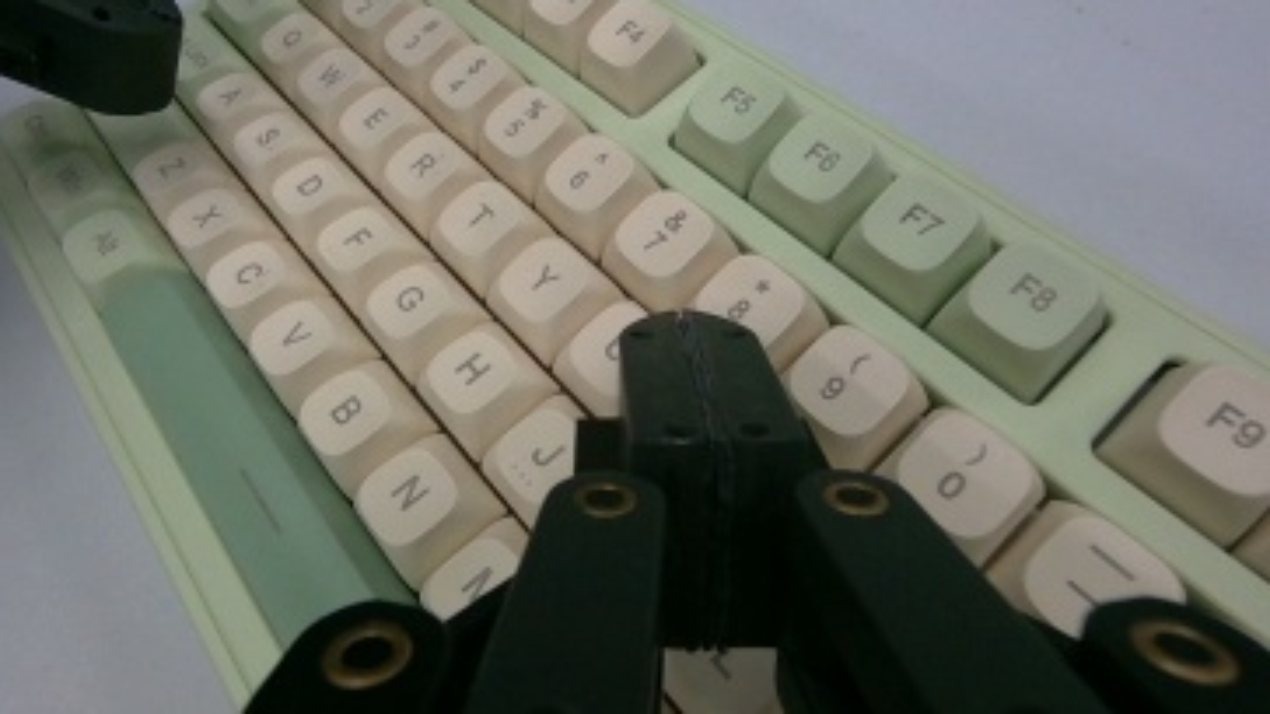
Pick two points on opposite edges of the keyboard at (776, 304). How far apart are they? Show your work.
Physical size ≈ 20.8 cm
Endpoints: (35, 300), (1183, 307)
Apparent size = √((1183 − 35)² + (307 − 300)²) = 1148 px
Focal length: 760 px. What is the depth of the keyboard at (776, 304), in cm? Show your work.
Depth = focal length × physical size ÷ apparent size = 760 × 20.8 ÷ 1148 = 13.8 cm
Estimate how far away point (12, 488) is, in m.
0.157
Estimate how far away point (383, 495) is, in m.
0.114
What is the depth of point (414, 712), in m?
0.051
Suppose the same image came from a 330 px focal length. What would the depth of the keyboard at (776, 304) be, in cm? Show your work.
Depth = focal length × physical size ÷ apparent size = 330 × 20.8 ÷ 1148 = 6.0 cm
